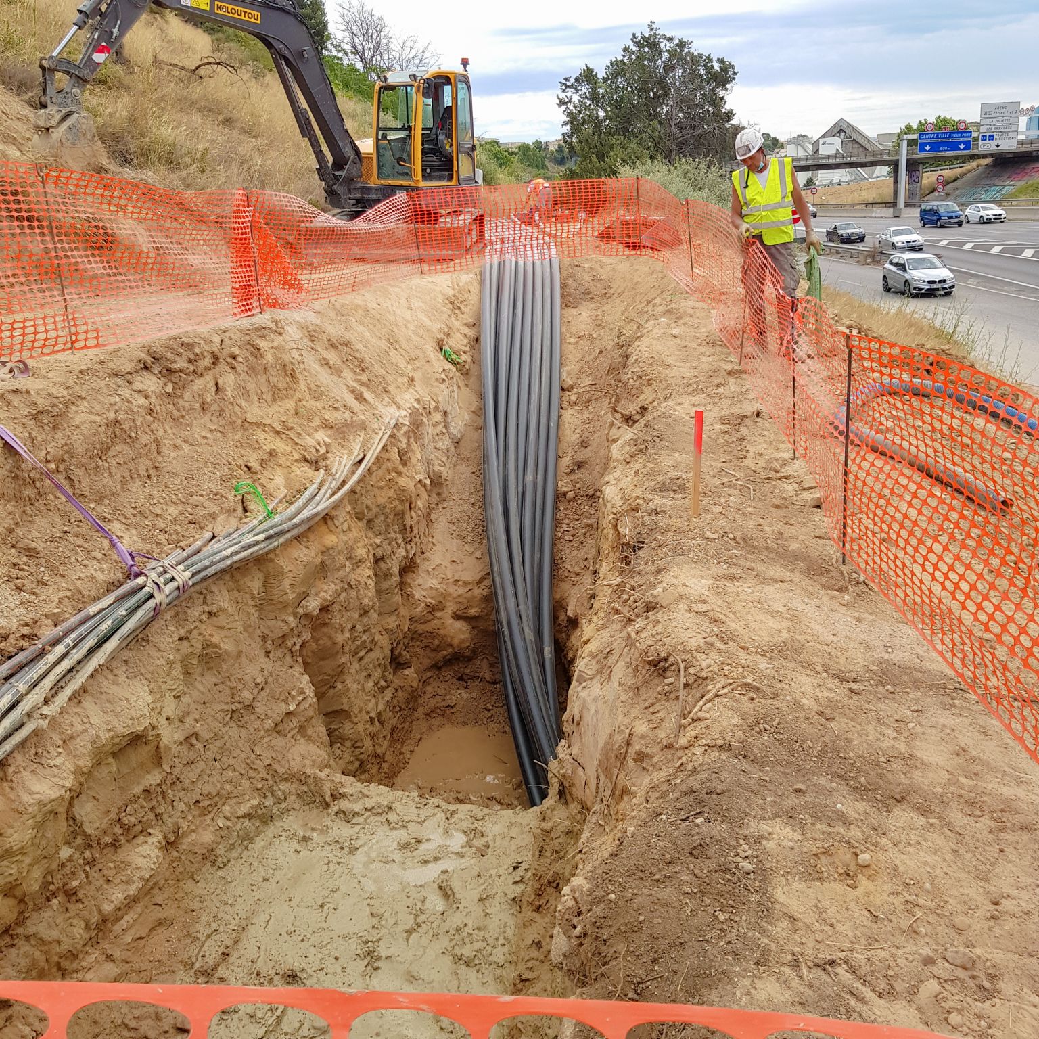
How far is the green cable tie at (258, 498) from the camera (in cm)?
542.6
